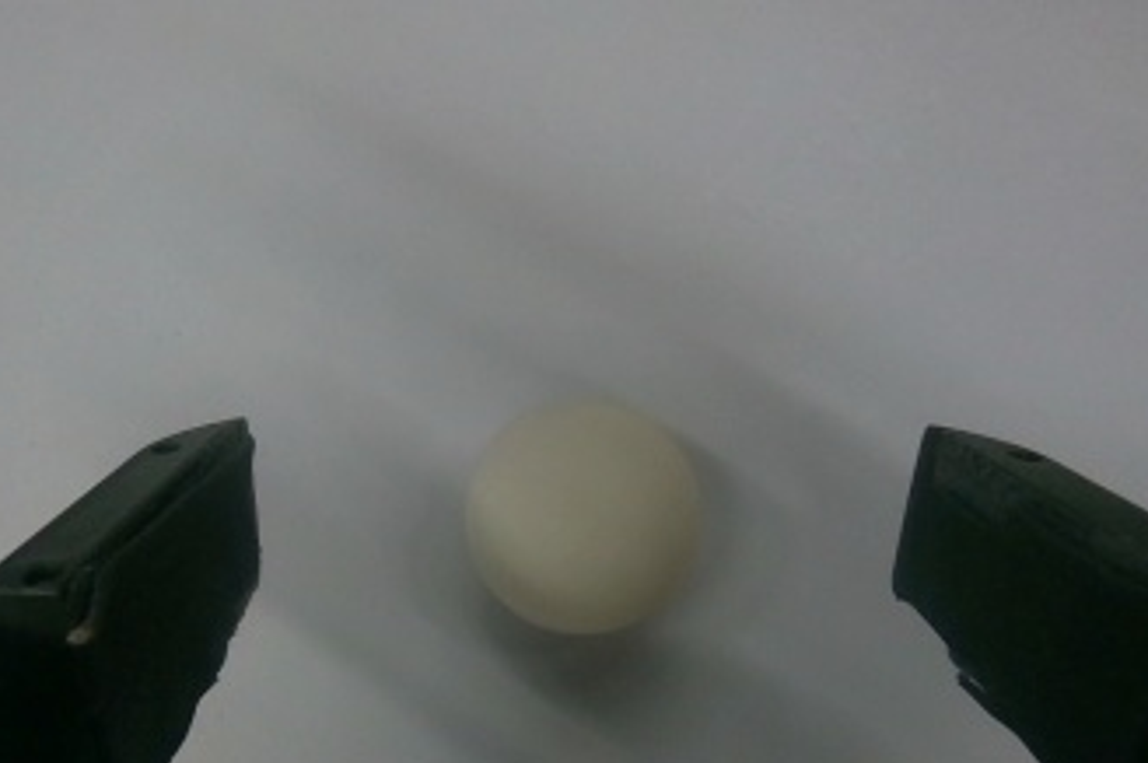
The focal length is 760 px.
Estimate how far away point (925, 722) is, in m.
0.14
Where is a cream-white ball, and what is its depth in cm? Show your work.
Position in the image: (586, 498)
Edges: (582, 404), (582, 631)
Size in pixels = 631 - 404 = 227 px
Physical size ≈ 4.4 cm
Distance from the camera = focal length · physical size / size in pixels = 760 · 4.4 / 227 = 14.7 cm
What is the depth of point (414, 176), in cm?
18.1
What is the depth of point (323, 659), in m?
0.15
